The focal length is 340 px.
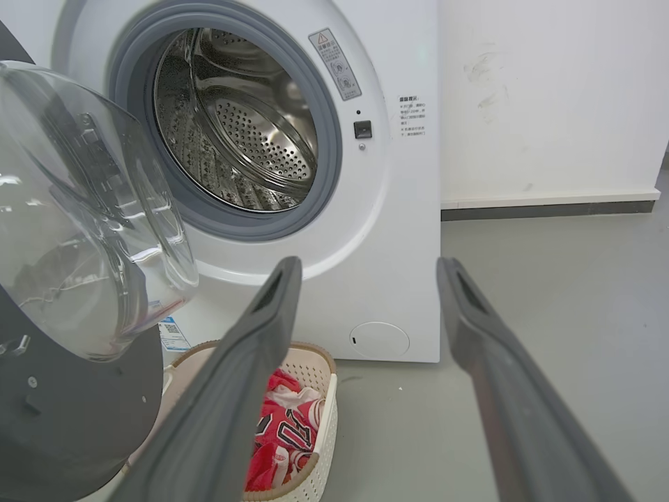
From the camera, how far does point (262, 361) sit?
0.275 ft

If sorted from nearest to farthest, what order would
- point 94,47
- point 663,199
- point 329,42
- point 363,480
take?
1. point 329,42
2. point 94,47
3. point 363,480
4. point 663,199

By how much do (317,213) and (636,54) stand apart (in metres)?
0.922

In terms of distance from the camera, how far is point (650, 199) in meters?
0.947

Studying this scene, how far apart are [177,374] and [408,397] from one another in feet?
1.366

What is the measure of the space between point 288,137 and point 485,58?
54.7 centimetres

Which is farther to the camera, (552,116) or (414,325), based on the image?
(552,116)

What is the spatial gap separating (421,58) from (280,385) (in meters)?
0.561

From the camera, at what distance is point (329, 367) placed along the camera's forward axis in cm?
56.4

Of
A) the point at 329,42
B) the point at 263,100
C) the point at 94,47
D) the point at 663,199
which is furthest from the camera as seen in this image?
the point at 663,199

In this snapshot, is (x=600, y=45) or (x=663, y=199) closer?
(x=600, y=45)

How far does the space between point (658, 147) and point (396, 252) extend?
3.089 ft

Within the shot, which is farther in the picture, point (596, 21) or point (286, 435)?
point (596, 21)

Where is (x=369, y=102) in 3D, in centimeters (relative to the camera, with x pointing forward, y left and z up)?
(42.0, -4.3, 18.4)

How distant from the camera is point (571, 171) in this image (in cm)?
95.8

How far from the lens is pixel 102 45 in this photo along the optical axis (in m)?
0.463

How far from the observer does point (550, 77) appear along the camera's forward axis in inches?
32.97

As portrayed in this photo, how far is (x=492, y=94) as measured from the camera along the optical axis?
89.0cm

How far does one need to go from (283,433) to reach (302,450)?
0.126 ft

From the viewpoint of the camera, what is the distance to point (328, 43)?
395 millimetres

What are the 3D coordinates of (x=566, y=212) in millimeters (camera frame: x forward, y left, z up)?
(1027, -730, 123)

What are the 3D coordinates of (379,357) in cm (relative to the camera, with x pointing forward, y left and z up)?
(67.6, -8.7, -20.9)

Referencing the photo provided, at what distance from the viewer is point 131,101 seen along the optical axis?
507 millimetres
